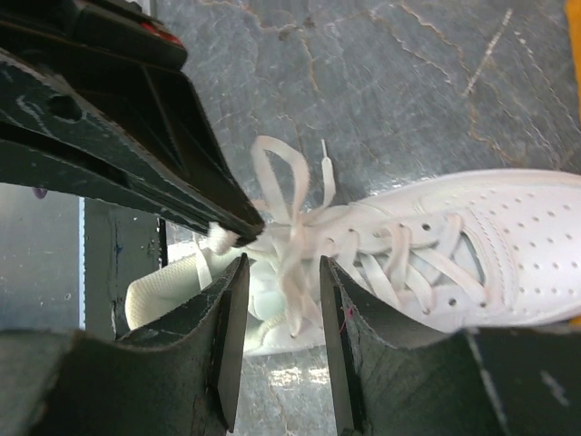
Sideways distance, fingertips to the shoe at (473, 249)?
(A) 9.4 cm to the left
(B) 9.4 cm to the right
Answer:
B
how far in front of the tool tip is the shoe at (473, 249), along the approach
Give it in centimeters.
Answer:
2.1 cm.
